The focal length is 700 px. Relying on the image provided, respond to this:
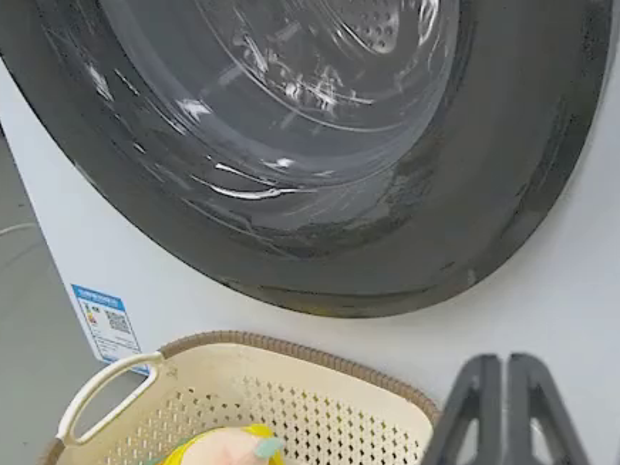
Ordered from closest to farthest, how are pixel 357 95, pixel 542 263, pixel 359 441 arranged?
1. pixel 542 263
2. pixel 357 95
3. pixel 359 441

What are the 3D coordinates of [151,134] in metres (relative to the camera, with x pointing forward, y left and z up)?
(0.618, 0.120, 0.075)

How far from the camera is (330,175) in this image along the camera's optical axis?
0.568 m

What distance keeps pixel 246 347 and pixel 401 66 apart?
0.314 m

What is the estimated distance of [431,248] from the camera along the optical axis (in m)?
0.489

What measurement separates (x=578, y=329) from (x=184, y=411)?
0.395 metres

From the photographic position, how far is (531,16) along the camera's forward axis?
38.7 cm

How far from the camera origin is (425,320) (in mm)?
581

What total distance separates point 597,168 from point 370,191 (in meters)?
0.167

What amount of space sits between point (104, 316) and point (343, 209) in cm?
39.1

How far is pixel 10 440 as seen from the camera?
2.772 feet

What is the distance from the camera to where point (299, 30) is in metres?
0.560

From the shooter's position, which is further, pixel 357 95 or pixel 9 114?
pixel 9 114

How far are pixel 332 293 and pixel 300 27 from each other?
19.8cm

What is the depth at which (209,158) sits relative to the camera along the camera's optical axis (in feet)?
2.011

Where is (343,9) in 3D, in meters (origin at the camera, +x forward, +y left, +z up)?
(0.532, -0.027, 0.157)

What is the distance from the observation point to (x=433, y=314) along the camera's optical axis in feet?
1.883

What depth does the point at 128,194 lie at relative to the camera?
0.636 m

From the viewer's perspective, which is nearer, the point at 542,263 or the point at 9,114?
the point at 542,263

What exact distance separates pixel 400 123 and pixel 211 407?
14.28 inches

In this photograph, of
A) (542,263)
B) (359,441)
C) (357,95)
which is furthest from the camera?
(359,441)

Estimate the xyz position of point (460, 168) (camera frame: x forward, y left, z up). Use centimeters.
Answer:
(45.6, -9.6, 4.3)
